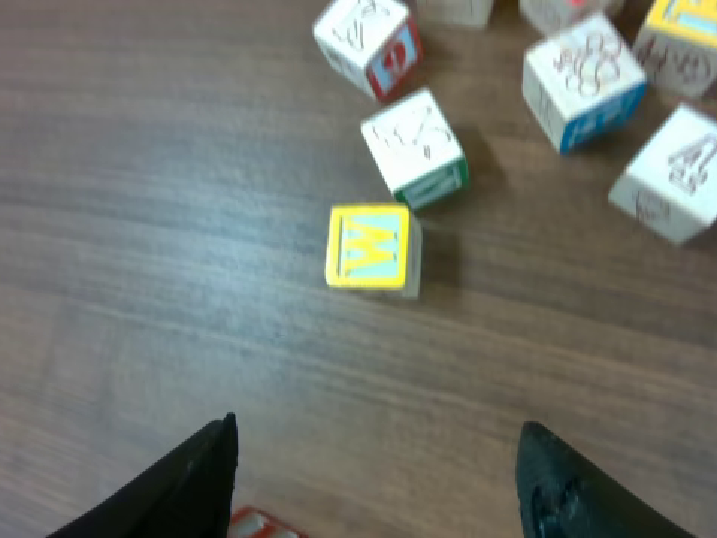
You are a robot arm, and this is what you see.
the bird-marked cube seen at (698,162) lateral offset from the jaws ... Right by 4.0 inches
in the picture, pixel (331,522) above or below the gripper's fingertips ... Below
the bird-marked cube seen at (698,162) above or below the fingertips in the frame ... Above
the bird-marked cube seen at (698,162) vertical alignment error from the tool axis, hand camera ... Up by 1.5 inches
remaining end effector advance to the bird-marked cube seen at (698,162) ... 3.2 inches
